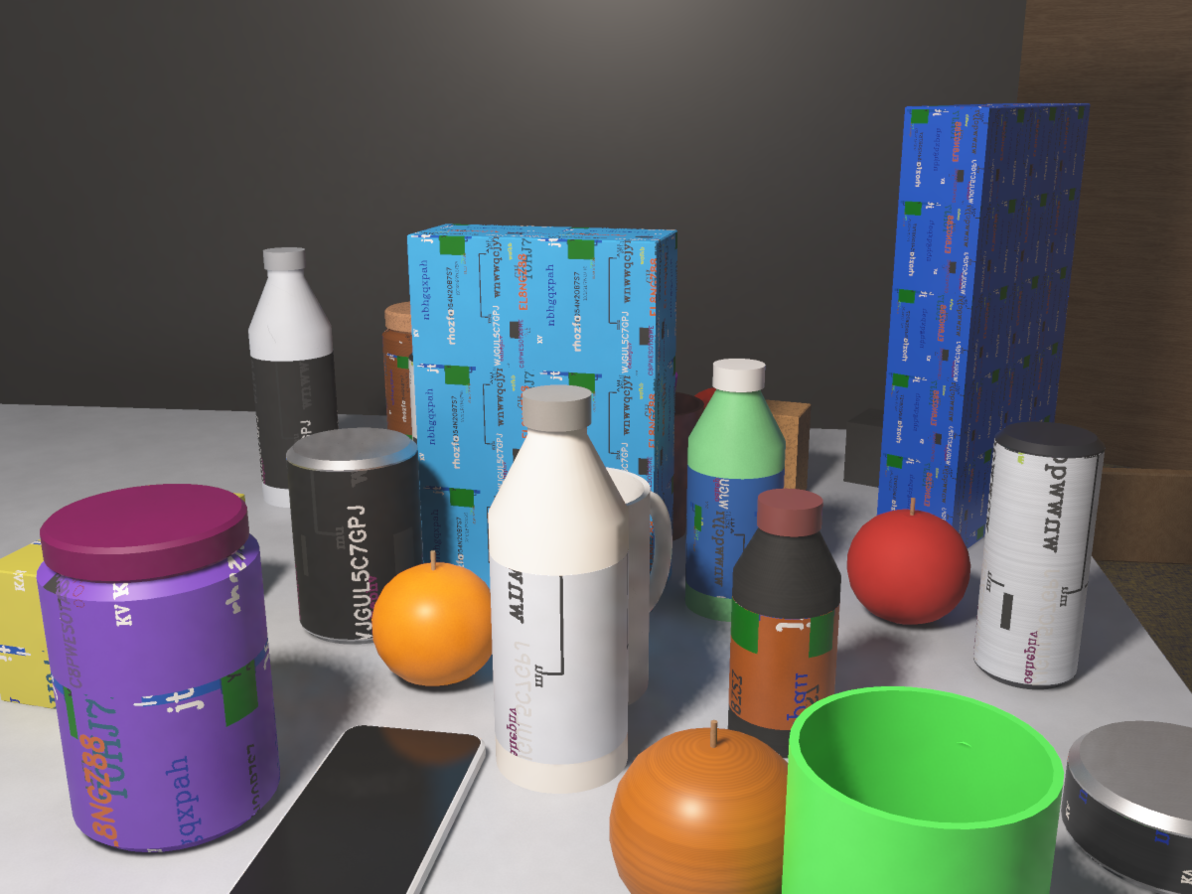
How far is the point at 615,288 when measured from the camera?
66.5 cm

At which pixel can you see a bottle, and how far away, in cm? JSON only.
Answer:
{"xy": [559, 604], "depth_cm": 50.6}

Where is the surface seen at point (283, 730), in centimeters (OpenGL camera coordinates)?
(-15.5, -14.0, -58.6)

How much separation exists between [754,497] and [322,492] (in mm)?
243

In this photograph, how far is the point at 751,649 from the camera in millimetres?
552

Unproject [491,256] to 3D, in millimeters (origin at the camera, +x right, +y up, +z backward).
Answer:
(-60, 109, -679)

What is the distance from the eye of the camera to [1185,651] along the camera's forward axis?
2146 mm

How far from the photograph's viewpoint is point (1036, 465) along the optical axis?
58.6 cm

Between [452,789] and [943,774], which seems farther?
[452,789]

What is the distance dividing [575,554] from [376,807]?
0.457ft

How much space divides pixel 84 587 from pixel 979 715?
0.335m

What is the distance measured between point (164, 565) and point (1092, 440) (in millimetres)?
440

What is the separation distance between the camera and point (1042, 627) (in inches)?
23.94

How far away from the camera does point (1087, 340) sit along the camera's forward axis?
3159mm

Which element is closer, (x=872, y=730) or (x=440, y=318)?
(x=872, y=730)

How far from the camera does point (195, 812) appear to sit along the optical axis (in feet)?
1.596

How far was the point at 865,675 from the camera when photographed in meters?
0.638

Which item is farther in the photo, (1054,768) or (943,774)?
(943,774)
